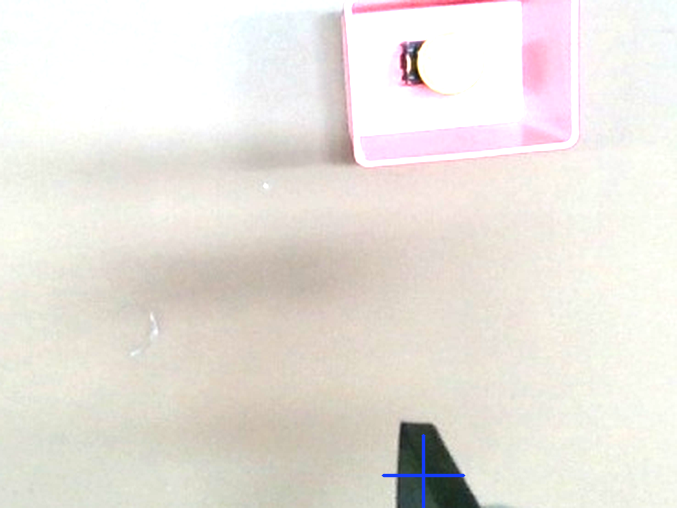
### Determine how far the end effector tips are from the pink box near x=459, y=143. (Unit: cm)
36.5 cm

